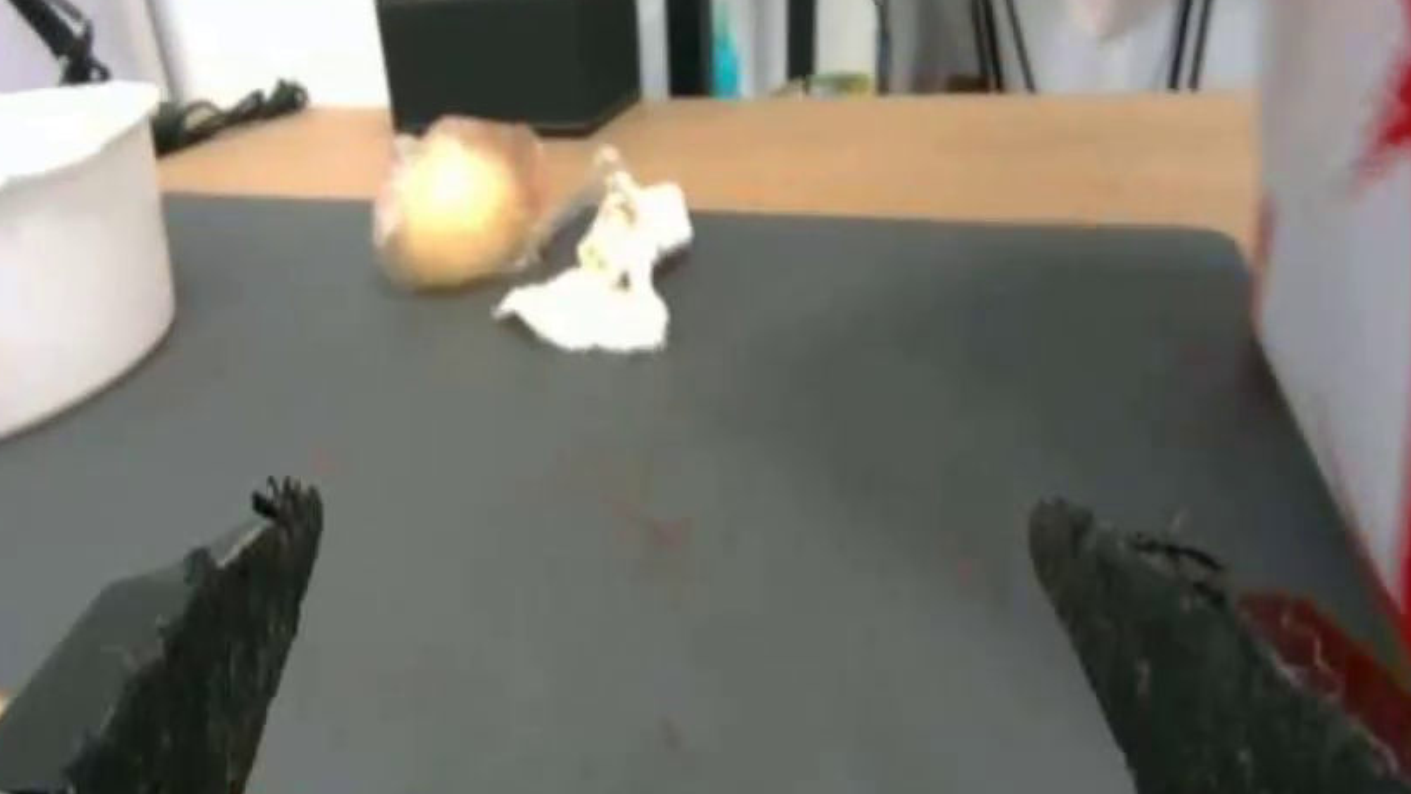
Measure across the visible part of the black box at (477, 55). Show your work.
Actual size ≈ 22.4 cm
Opposite edges: (387, 65), (636, 40)
Apparent size = √((636 − 387)² + (65 − 40)²) = 250 px
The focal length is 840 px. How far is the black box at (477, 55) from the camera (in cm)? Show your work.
Depth = focal length × actual size / apparent size = 840 × 22.4 / 250 = 75.3 cm
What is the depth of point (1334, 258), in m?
0.18
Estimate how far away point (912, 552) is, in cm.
26.4
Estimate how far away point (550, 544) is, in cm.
29.0
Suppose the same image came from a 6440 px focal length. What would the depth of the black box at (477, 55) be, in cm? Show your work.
Depth = focal length × actual size / apparent size = 6440 × 22.4 / 250 = 577.0 cm
